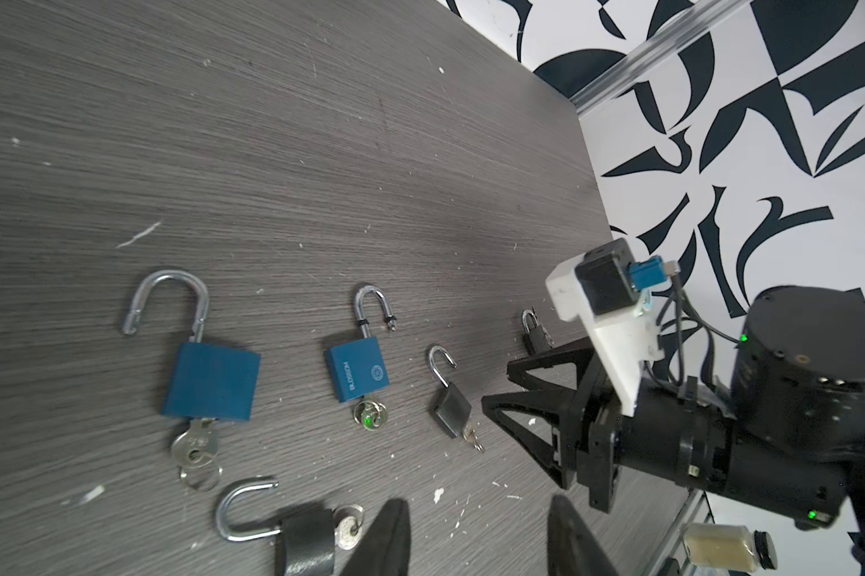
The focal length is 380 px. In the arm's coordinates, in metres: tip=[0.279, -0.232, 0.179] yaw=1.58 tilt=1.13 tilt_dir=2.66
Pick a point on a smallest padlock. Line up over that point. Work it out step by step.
Smallest padlock: at (532, 336)
Going straight down, the gripper lands at: (247, 515)
Gap right in the image: about 0.247 m
Gap up in the image: about 0.161 m
Image right, in the arm's axes = (cos(yaw), sin(yaw)) = (cos(1.58), sin(1.58)) = (-0.009, 1.000)
Image up, in the arm's axes = (-sin(yaw), cos(yaw)) = (-1.000, -0.009)
Move = gap right * image right + gap up * image up = 0.247 * (-0.009, 1.000) + 0.161 * (-1.000, -0.009) = (-0.163, 0.246) m
Goal = tip + move = (0.279, -0.232) + (-0.163, 0.246) = (0.116, 0.014) m
Distance to move = sqrt((-0.163)^2 + 0.246^2) = 0.295 m
Lined up already (within 0.02 m)? 0.295 >= 0.02, so no
